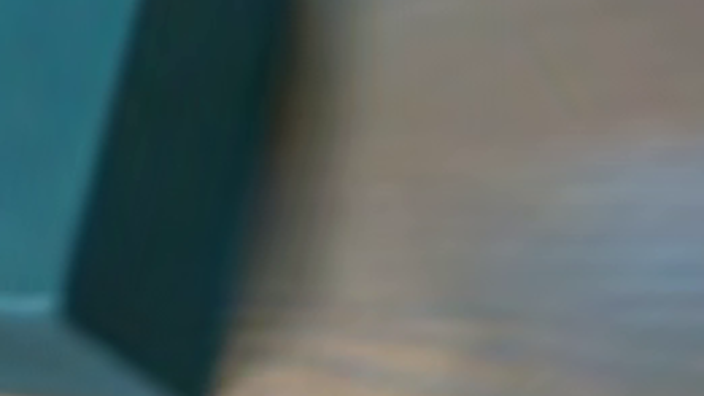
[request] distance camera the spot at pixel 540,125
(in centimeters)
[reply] ~27.3 centimeters.
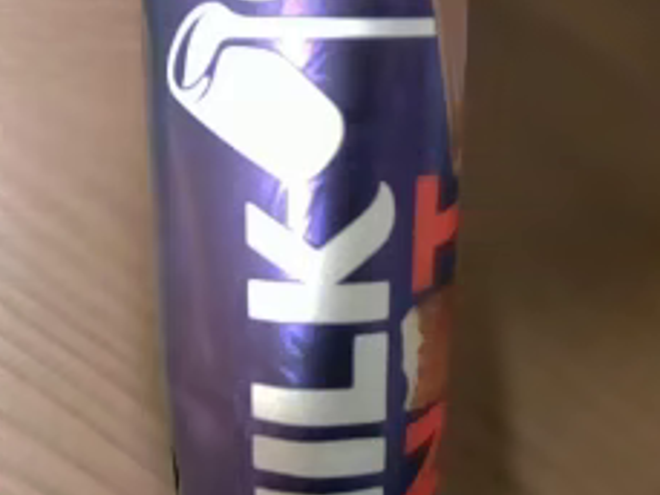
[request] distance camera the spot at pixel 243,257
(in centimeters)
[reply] ~6.0 centimeters.
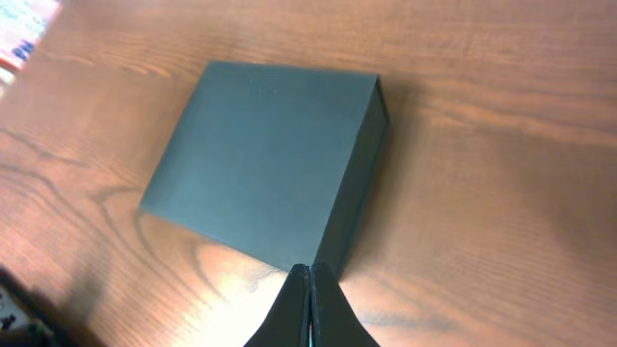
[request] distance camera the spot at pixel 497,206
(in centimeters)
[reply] ~27.5 centimeters.
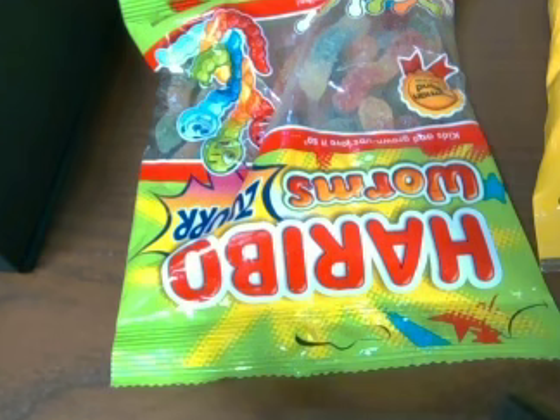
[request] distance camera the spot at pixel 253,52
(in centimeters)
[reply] ~23.2 centimeters.
